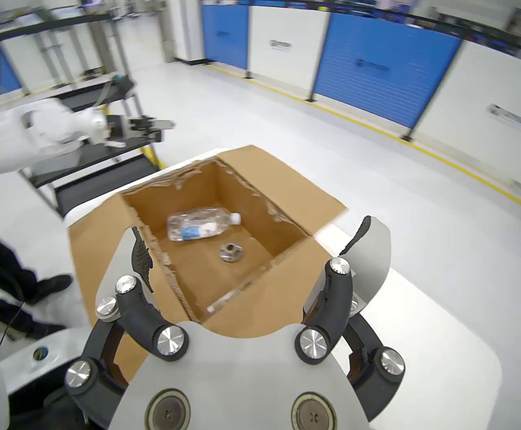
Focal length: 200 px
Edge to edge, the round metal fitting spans 5.5cm.
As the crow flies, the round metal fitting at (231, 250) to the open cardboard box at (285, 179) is 20.9cm.
